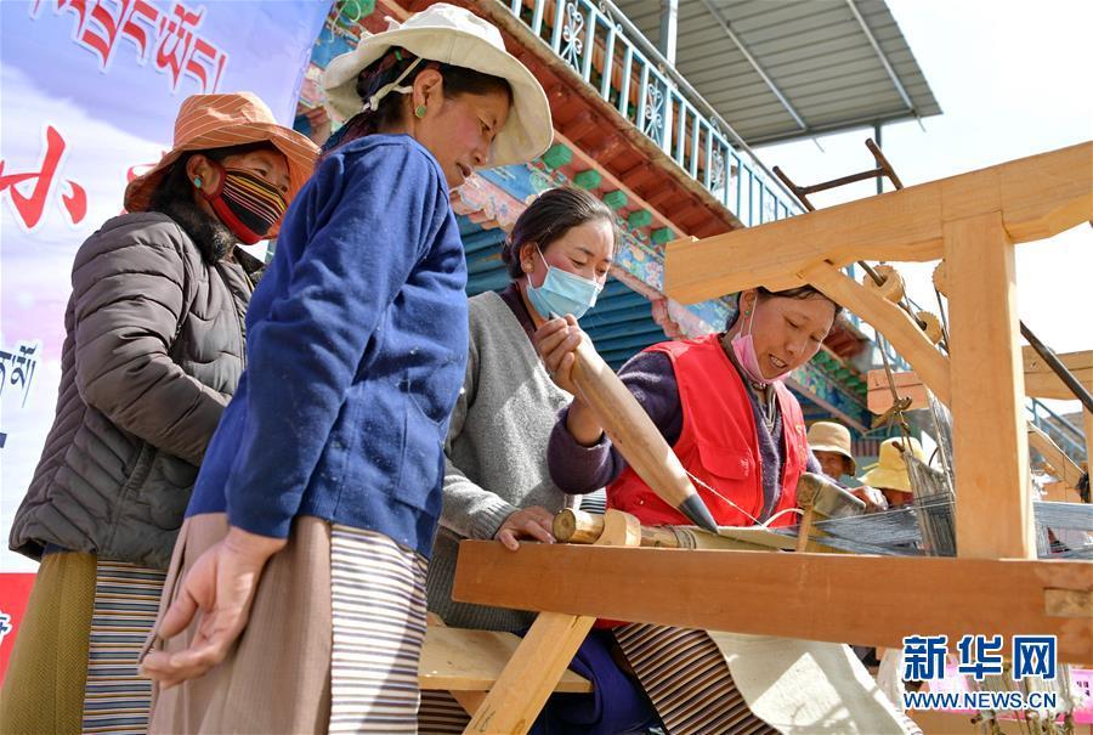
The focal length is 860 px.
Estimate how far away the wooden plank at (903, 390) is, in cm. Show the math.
Endpoints: (866, 396), (926, 396)
True span ≈ 29.7 cm
Span in pixels = 926 - 866 = 60 px
Distance = focal length · true span / span in pixels = 860 · 29.7 / 60 = 425.7 cm
